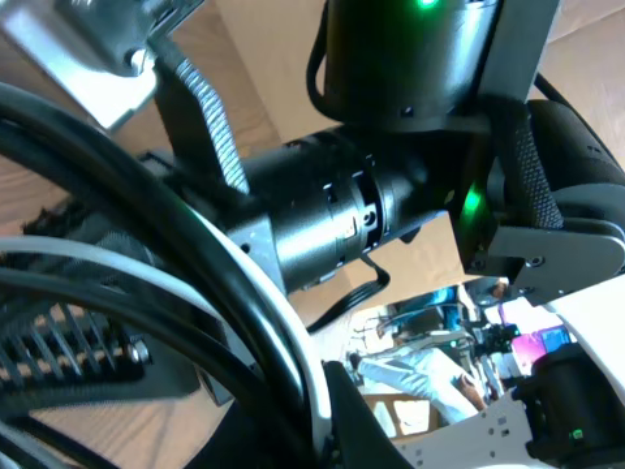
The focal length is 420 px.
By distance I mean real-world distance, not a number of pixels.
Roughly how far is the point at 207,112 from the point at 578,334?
228 mm

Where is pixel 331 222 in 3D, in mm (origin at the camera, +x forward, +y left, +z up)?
(155, -7, 5)

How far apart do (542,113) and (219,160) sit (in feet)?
0.480

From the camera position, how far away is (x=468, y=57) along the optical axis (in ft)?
0.446

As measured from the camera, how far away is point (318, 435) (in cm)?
7.2

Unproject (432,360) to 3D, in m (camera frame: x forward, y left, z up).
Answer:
(2.083, -0.588, -0.615)

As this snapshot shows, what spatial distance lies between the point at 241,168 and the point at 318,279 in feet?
0.178

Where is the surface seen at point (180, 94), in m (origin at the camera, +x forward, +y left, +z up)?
(0.120, 0.038, 0.040)

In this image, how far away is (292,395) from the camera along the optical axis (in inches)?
2.89

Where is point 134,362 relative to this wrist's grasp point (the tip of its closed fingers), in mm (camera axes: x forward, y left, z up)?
(40, 54, -8)

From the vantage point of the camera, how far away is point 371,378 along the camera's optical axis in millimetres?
2169

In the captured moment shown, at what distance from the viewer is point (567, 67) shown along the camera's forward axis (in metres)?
0.775

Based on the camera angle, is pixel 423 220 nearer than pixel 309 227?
No

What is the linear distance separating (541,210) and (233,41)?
0.879 meters

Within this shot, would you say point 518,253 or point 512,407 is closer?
point 518,253

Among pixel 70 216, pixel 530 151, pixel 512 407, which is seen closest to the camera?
pixel 70 216

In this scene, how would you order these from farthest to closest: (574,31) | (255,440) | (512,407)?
(574,31) > (512,407) > (255,440)

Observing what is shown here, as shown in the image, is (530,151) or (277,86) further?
(277,86)

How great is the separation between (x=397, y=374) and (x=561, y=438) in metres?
1.841

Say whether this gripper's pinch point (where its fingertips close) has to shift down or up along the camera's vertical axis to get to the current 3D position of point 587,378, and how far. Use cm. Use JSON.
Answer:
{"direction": "down", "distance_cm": 7.8}

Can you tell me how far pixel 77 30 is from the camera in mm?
100

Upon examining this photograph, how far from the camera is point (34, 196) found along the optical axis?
0.380 m

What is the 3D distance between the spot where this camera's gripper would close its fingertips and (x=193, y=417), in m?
0.424

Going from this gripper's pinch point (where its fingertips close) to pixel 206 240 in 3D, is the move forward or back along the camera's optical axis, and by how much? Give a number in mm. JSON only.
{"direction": "back", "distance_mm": 20}

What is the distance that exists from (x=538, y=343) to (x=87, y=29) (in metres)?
2.709

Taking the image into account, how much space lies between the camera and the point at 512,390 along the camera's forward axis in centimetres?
38.1

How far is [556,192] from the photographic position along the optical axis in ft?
0.518
